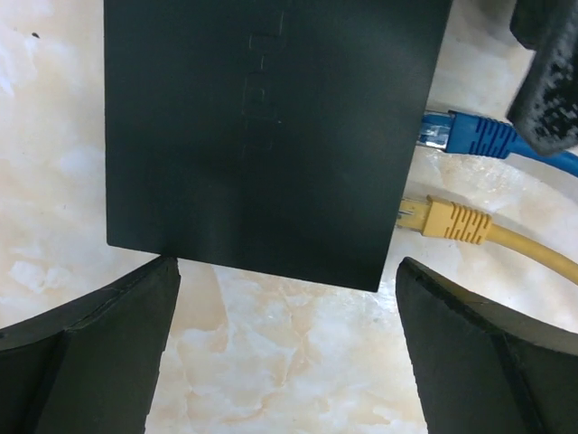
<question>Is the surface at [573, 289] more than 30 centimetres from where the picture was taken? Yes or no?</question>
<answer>No.</answer>
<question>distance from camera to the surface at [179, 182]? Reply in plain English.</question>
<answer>Around 12.9 centimetres.</answer>
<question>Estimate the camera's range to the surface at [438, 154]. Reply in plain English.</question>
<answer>Maybe 14.4 centimetres.</answer>
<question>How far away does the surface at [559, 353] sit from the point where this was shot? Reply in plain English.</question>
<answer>I'd say 6.3 centimetres.</answer>
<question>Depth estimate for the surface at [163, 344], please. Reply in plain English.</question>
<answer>Its depth is about 13.3 centimetres.</answer>
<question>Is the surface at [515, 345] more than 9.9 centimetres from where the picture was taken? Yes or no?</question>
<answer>No.</answer>
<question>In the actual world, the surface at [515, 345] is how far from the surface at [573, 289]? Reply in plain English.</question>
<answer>Straight line: 11.2 centimetres.</answer>
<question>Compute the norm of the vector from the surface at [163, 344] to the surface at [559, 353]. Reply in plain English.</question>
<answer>My estimate is 11.3 centimetres.</answer>
